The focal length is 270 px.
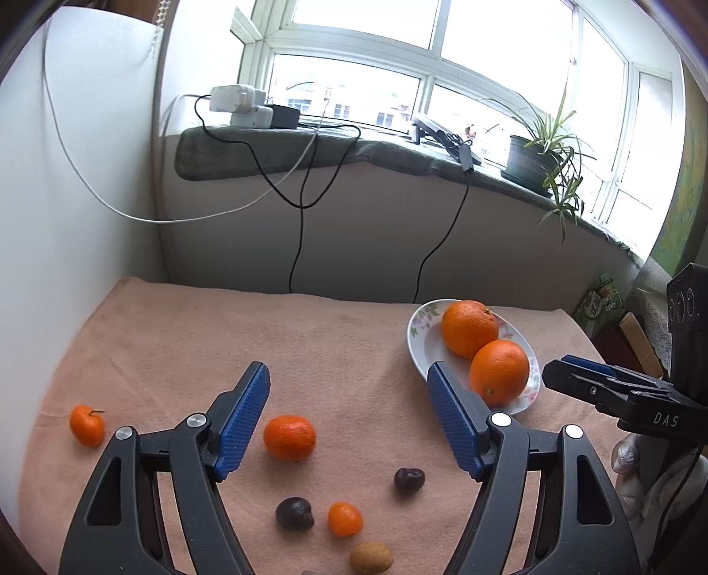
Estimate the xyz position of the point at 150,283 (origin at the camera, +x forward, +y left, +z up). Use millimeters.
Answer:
(308, 279, 15)

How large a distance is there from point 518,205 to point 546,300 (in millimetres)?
352

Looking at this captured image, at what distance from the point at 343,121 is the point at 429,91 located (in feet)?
1.35

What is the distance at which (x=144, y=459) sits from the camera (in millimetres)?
54

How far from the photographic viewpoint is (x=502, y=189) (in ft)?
1.42

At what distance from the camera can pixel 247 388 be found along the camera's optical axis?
9.8cm

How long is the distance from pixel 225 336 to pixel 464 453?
26.5cm

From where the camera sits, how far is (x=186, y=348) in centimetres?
24.5

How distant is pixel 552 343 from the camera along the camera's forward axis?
14.10 inches

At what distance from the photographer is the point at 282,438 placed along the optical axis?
17.1cm

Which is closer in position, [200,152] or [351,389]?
[351,389]

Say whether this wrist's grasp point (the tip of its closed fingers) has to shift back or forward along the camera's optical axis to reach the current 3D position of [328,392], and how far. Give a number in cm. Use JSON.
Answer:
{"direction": "forward", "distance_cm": 11.5}

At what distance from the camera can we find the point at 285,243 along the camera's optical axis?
443mm

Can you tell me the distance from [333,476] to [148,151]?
509 mm

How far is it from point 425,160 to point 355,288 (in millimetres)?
266

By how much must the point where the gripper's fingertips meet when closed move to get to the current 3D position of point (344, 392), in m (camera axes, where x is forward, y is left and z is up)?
(0.116, 0.004, -0.058)

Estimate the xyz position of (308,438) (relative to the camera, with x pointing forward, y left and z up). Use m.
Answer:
(0.177, 0.030, -0.106)

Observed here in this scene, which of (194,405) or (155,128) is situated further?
(155,128)

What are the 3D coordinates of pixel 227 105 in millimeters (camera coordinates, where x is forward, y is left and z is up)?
(335, 201, 311)

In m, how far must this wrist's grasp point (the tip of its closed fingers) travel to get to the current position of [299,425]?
0.09

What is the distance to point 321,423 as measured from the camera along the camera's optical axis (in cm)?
21.7

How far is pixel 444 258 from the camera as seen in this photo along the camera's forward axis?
0.51 metres

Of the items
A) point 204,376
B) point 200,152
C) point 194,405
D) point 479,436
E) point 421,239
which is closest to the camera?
point 479,436

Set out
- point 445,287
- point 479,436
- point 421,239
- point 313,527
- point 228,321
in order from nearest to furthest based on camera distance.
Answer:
point 479,436 < point 313,527 < point 228,321 < point 421,239 < point 445,287

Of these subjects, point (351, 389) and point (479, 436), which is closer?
point (479, 436)

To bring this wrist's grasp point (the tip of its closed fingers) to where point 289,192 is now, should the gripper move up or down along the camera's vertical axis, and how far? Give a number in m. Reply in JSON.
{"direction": "up", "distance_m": 0.194}

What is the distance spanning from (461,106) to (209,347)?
134.2 centimetres
